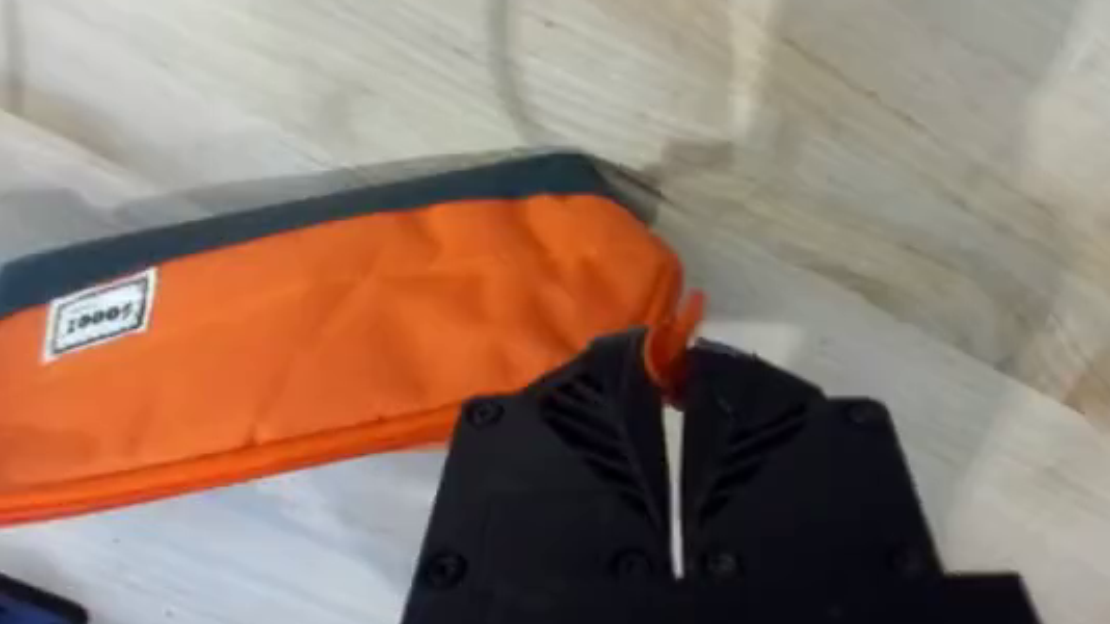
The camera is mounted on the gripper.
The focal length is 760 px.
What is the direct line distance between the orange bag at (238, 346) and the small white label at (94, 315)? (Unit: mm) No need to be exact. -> about 57 millimeters
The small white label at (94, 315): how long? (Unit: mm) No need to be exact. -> about 35 millimeters
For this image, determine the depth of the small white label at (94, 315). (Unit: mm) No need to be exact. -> about 230 millimeters
